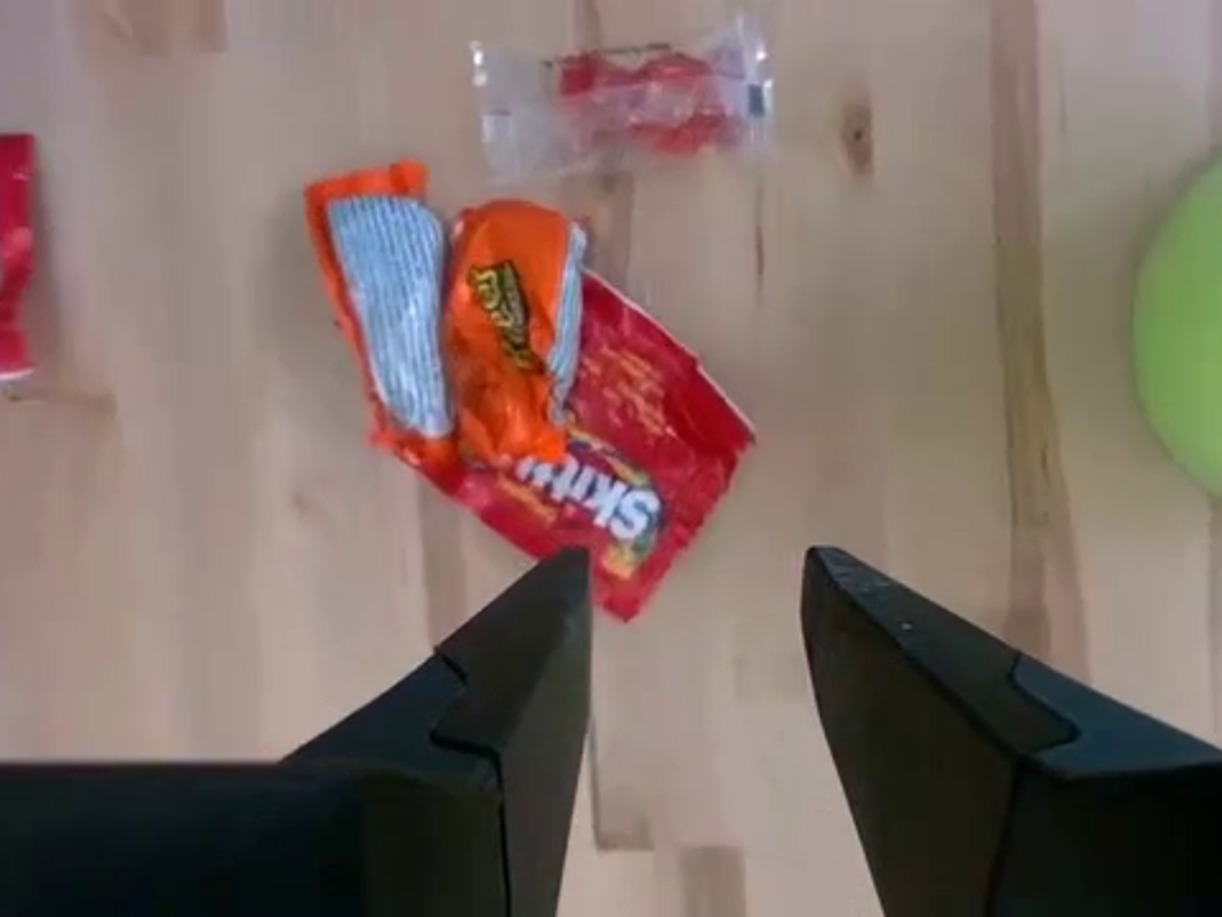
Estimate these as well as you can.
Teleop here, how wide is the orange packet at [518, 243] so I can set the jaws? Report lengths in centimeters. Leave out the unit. 3.4
